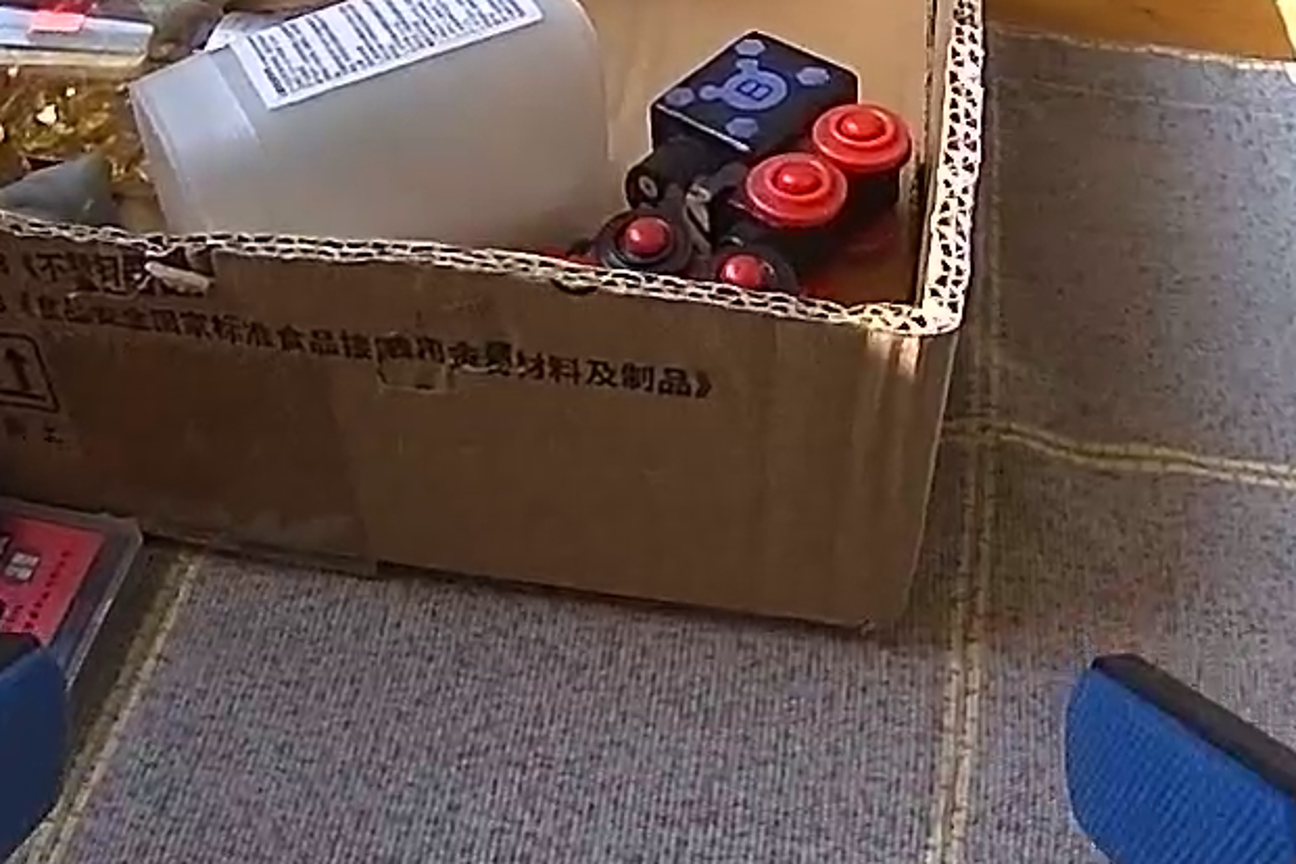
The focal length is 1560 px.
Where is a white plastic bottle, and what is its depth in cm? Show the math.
Position in the image: (433, 105)
Opposite edges: (153, 191), (601, 82)
Apparent span = sqrt((601 - 153)**2 + (191 - 82)**2) = 461 px
Real span ~ 8.6 cm
Distance = focal length * real span / apparent span = 1560 * 8.6 / 461 = 29.1 cm
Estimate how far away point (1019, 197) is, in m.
0.374
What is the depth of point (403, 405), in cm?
25.6
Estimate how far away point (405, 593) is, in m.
0.289
